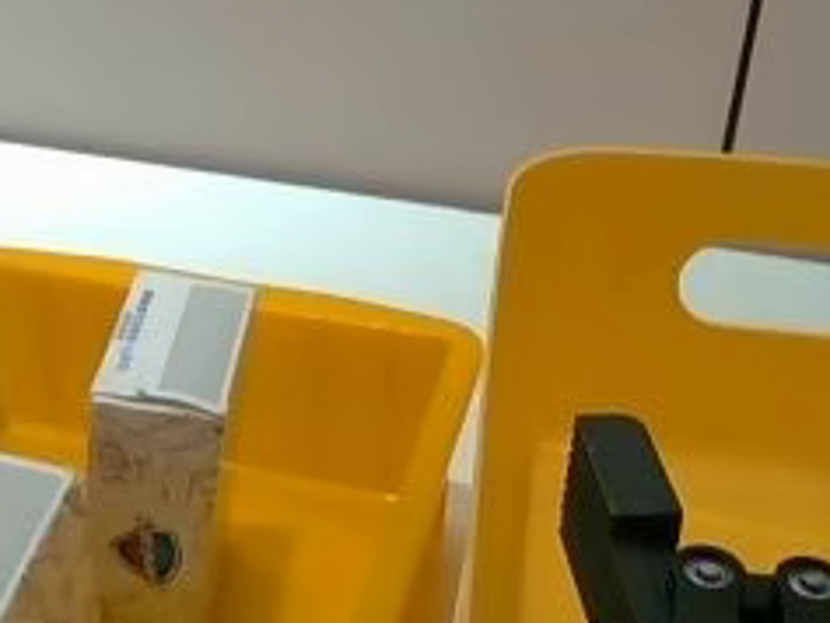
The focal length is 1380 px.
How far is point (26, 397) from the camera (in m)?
0.49
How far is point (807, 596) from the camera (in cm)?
15.2
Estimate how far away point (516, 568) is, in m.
0.43
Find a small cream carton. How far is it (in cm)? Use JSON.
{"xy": [173, 348], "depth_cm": 36.6}
